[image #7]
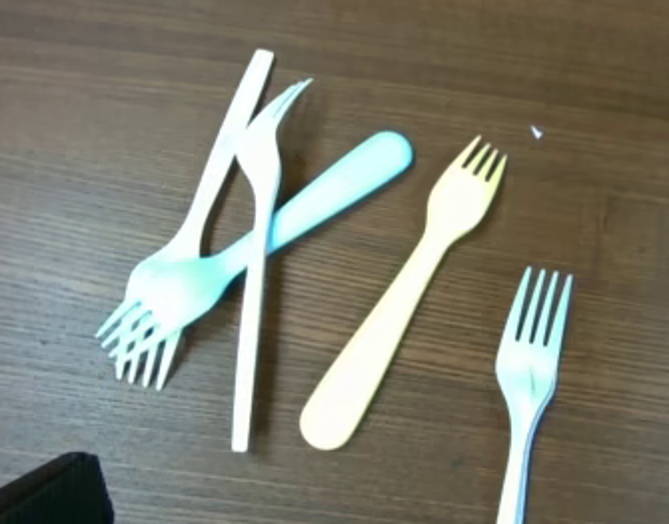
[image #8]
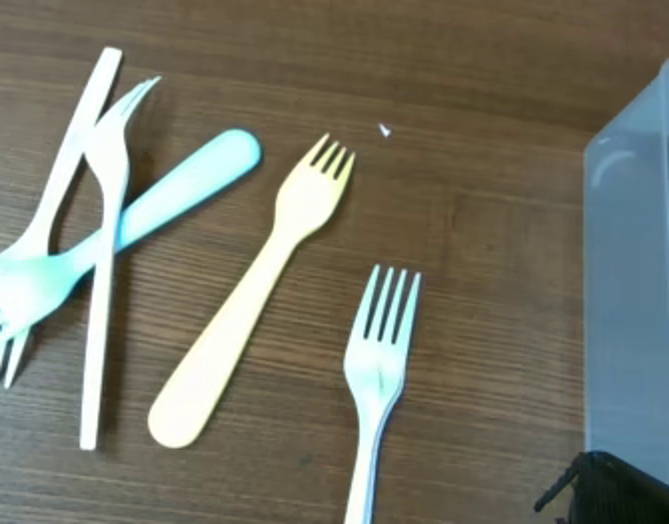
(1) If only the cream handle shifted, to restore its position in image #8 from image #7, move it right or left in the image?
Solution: left
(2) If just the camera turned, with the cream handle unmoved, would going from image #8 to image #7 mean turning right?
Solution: no
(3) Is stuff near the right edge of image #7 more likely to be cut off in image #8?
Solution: no
